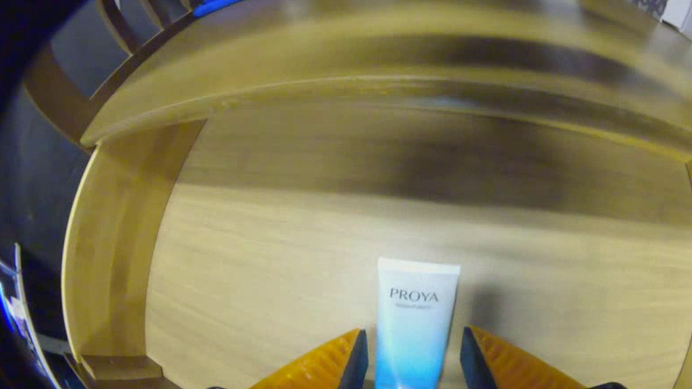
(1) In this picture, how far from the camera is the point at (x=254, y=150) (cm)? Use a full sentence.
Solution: The camera is separated from the point at (x=254, y=150) by 24.1 cm.
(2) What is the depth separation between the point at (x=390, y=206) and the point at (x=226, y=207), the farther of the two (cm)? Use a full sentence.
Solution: Along the optical axis, the point at (x=226, y=207) lies beyond the point at (x=390, y=206) by 3.9 cm.
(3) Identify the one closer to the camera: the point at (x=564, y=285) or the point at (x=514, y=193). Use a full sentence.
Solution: From the camera's viewpoint, the closer of the point at (x=564, y=285) and the point at (x=514, y=193) is the point at (x=564, y=285).
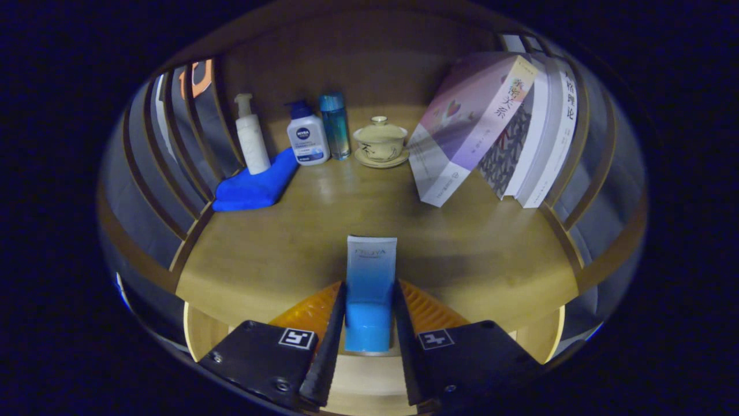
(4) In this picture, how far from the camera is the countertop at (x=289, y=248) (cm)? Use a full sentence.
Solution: The camera is separated from the countertop at (x=289, y=248) by 18.8 cm.
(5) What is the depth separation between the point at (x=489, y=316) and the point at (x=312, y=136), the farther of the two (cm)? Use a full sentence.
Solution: Along the optical axis, the point at (x=312, y=136) lies beyond the point at (x=489, y=316) by 16.0 cm.
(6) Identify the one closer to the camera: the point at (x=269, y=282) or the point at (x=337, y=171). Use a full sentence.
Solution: From the camera's viewpoint, the closer of the point at (x=269, y=282) and the point at (x=337, y=171) is the point at (x=269, y=282).
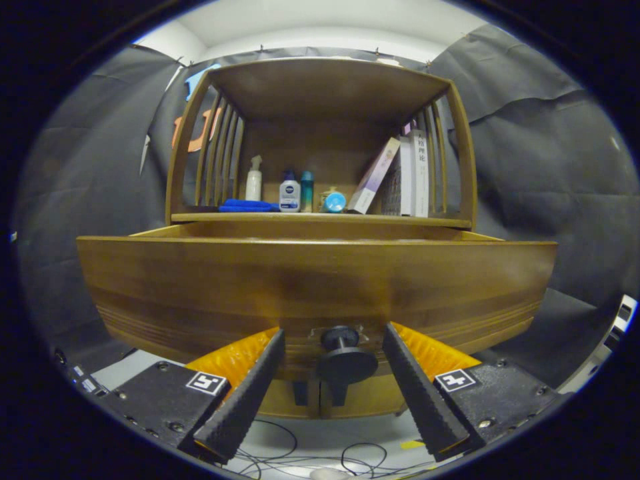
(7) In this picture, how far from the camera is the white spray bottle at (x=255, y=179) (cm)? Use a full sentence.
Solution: The camera is separated from the white spray bottle at (x=255, y=179) by 61.0 cm.
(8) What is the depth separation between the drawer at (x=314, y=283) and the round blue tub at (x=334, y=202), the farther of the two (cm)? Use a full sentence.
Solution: Along the optical axis, the round blue tub at (x=334, y=202) lies beyond the drawer at (x=314, y=283) by 20.4 cm.
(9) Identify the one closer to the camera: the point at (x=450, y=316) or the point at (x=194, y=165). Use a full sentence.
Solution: From the camera's viewpoint, the closer of the point at (x=450, y=316) and the point at (x=194, y=165) is the point at (x=450, y=316).
